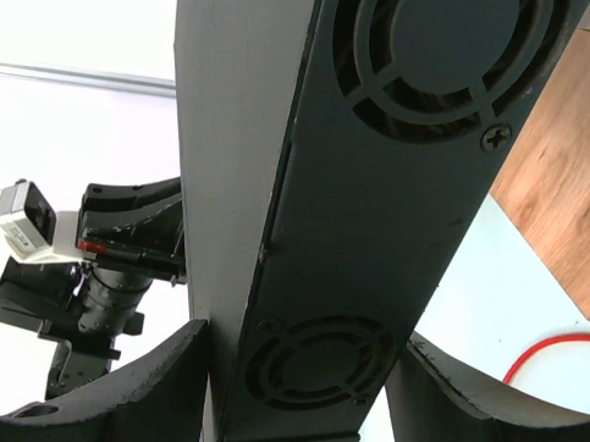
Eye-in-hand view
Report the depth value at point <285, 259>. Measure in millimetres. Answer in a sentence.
Relative to the camera, point <285, 259> sits at a depth of 93 millimetres.
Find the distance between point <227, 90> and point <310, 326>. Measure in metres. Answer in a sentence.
From point <227, 90> to point <310, 326> it is 0.068 metres.
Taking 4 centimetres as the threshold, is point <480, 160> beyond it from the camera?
yes
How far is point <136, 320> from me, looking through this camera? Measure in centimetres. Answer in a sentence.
Measured from the camera, point <136, 320> is 48.8 centimetres away.
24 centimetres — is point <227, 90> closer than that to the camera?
yes
